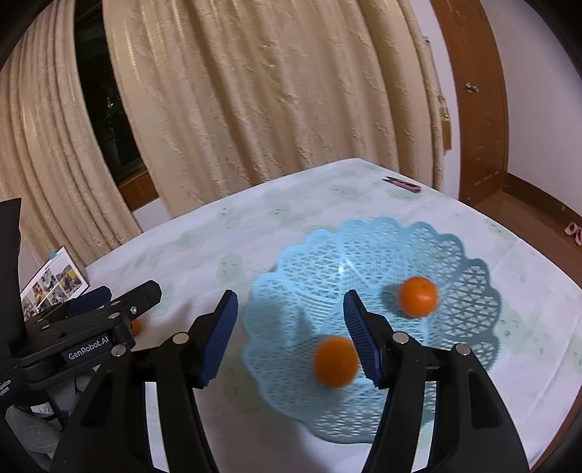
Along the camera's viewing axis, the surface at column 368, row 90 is 67.0 cm out.
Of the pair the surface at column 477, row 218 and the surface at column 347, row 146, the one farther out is the surface at column 347, row 146.
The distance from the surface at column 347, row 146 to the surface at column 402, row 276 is 71.2 cm.
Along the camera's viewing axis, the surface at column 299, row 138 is 67.2 cm out.
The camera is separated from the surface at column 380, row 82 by 63.1 cm.
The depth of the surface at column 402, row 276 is 21.4 cm.
